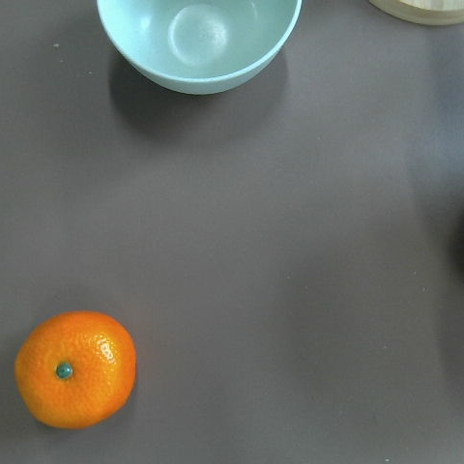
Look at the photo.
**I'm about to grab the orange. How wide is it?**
~7.0 centimeters.

